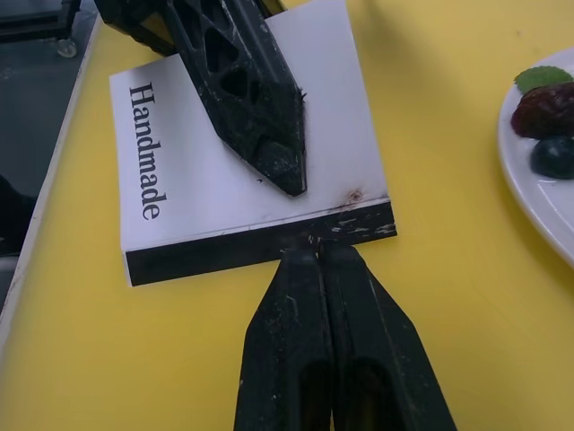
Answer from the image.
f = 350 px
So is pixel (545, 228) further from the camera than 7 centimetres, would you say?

Yes

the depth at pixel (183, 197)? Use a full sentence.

Relative to the camera, pixel (183, 197) sits at a depth of 11.1 centimetres.

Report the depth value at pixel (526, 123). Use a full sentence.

The depth of pixel (526, 123) is 11.6 centimetres.

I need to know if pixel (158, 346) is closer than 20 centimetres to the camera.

Yes

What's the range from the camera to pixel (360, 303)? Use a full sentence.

From the look of it, pixel (360, 303) is 6.7 centimetres from the camera.

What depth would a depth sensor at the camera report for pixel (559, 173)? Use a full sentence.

In camera coordinates, pixel (559, 173) has a depth of 10.6 centimetres.

